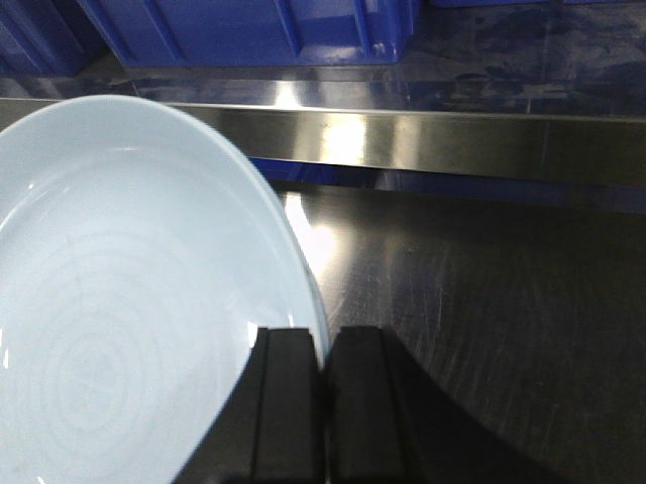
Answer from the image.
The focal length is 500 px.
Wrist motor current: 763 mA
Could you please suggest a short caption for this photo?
Pale plate at a robot gripper
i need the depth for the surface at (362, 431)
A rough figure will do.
0.08 m
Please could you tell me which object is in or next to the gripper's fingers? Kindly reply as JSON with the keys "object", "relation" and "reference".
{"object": "pale round plate", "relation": "next to", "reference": "gripper fingers"}
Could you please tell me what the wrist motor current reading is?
The wrist motor current reading is 763 mA.
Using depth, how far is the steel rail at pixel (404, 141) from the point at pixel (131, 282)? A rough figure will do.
0.25 m
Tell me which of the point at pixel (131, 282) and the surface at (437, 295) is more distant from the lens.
The surface at (437, 295)
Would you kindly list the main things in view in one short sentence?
There is a pale round plate, a dark gripper, a shiny metal rail and some blue plastic bins.
